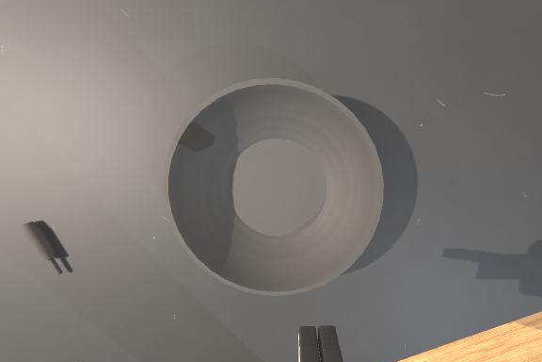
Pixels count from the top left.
Hey, is the bowl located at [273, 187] within 10 inches of your fingertips right now?
Answer: Yes
Hey, is the plug within 6 inches of your fingertips right now?
Answer: No
Hey, is point [261, 243] within 2 inches of your fingertips right now?
Answer: No
Hey, is point [141, 360] within 20 inches of your fingertips right now?
Answer: Yes
